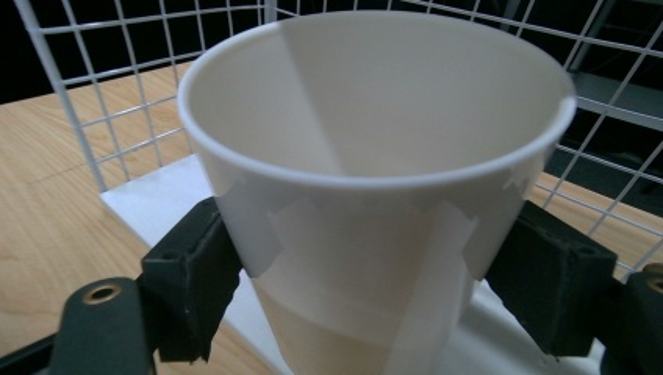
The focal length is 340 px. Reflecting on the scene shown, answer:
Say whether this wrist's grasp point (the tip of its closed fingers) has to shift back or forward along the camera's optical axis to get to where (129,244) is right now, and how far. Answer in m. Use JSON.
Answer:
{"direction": "forward", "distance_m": 0.100}

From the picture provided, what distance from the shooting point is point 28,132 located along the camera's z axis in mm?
301

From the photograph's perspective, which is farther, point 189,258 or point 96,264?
point 96,264

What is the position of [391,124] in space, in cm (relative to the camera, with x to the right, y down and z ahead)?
(1.9, -2.0, 10.8)

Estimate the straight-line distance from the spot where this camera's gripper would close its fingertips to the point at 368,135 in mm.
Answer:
24

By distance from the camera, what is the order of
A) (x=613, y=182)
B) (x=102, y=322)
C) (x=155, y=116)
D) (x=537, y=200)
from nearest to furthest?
(x=102, y=322) → (x=537, y=200) → (x=155, y=116) → (x=613, y=182)

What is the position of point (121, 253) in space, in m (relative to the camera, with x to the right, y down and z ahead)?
(-0.128, 0.041, 0.206)

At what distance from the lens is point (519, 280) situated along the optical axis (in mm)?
79

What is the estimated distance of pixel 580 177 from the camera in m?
1.508

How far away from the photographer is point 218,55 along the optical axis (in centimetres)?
7.5

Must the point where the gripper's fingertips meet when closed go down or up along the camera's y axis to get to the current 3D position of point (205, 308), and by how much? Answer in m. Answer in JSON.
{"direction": "down", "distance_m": 0.019}

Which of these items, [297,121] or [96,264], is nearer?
[297,121]

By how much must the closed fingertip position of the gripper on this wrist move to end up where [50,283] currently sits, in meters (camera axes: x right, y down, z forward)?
(-0.163, 0.047, 0.074)

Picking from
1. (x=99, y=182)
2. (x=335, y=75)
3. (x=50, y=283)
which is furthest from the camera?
(x=99, y=182)

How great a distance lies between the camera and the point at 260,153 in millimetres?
94

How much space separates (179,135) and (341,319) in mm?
297

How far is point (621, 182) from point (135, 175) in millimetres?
1873

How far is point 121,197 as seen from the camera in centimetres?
22.2

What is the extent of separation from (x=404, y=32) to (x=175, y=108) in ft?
1.069

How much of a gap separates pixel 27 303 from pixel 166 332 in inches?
6.63

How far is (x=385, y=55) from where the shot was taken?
0.310 feet

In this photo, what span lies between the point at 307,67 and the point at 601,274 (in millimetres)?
83

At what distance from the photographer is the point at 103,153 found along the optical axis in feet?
0.935

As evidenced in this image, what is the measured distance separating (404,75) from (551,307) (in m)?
0.067

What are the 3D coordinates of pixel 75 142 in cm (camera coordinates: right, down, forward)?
(-22.2, -3.9, 29.4)

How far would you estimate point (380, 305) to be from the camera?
0.062 meters

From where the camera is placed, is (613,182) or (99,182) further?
(613,182)
